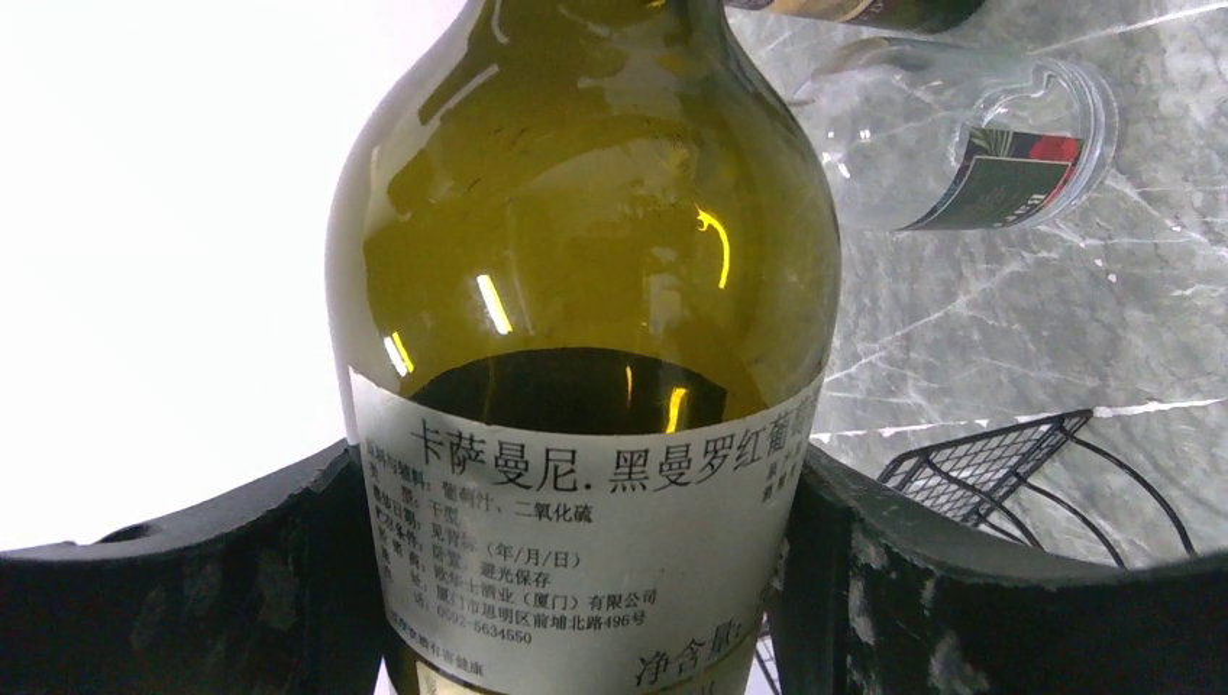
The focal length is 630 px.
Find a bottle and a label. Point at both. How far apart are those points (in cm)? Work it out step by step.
Bottle: at (585, 239), depth ≈ 6.4 cm
Label: at (1017, 167), depth ≈ 29.6 cm
Difference in the image plane ≈ 21.1 cm
Depth difference = 29.6 - 6.4 = 23.2 cm
Total distance = sqrt(difference in the image plane^2 + depth difference^2) = sqrt(21.1^2 + 23.2^2) = 31.4 cm
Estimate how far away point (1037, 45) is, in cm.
35.3
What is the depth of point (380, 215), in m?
0.071
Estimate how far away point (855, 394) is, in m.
0.511
